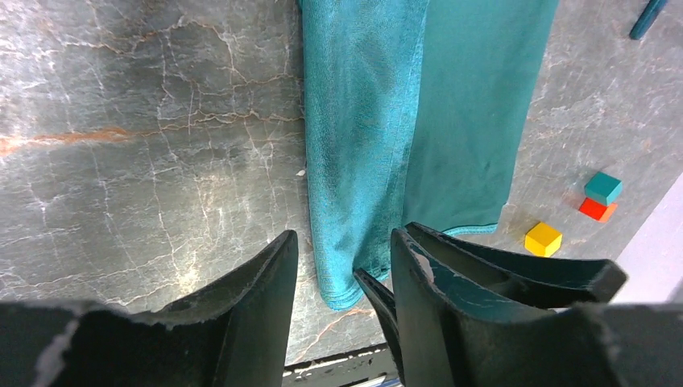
| Euclidean distance to the teal cube at (603,187) from fingertips | 0.38 m. |
| Euclidean distance to the yellow cube at (544,237) from fingertips | 0.31 m. |
| Euclidean distance to the cloth at (411,143) from fingertips | 0.09 m. |
